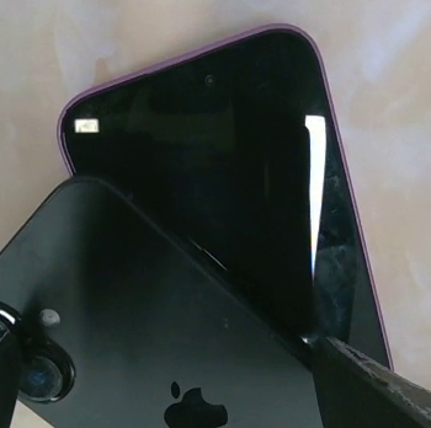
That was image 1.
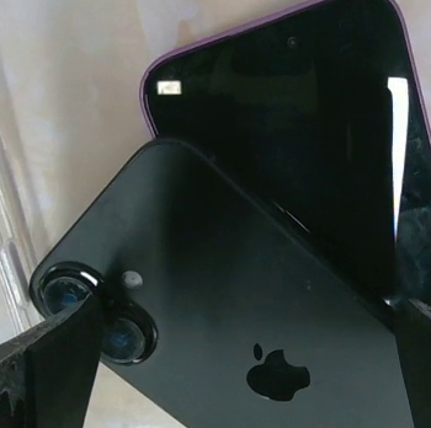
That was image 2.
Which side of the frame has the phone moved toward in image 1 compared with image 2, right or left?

left

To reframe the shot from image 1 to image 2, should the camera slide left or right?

left

